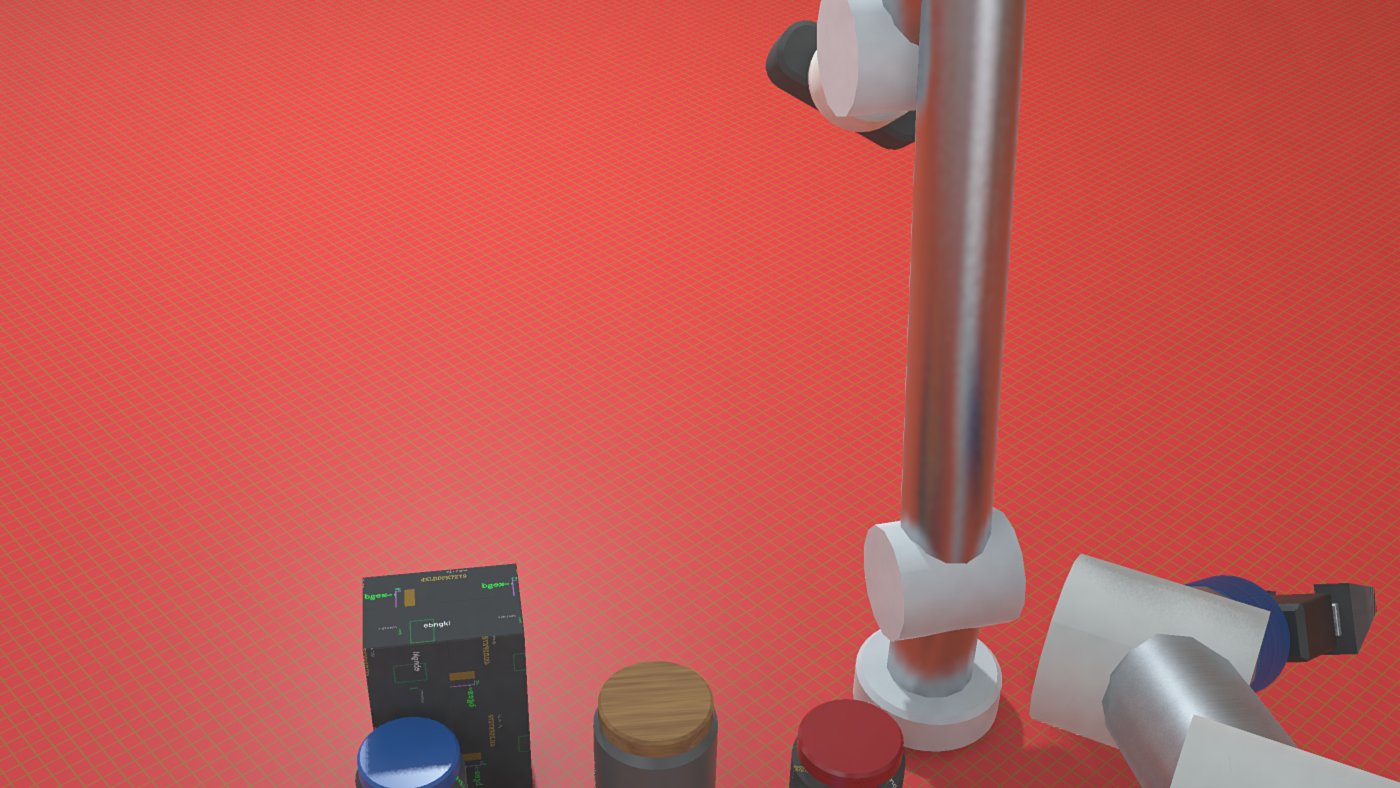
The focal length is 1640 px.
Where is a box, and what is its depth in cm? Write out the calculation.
Position in the image: (453, 663)
Edges: (367, 684), (526, 675)
Span in pixels = sqrt((526 - 367)^2 + (684 - 675)^2) = 159 px
Physical span ≈ 10.0 cm
Depth = focal length * physical span / span in pixels = 1640 * 10.0 / 159 = 103.1 cm
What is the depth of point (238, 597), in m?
1.283
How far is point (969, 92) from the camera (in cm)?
95.7
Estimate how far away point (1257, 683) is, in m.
0.943
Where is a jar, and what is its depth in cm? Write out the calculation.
Position in the image: (655, 729)
Edges: (593, 724), (717, 724)
Span in pixels = 717 - 593 = 124 px
Physical span ≈ 7.7 cm
Depth = focal length * physical span / span in pixels = 1640 * 7.7 / 124 = 101.8 cm
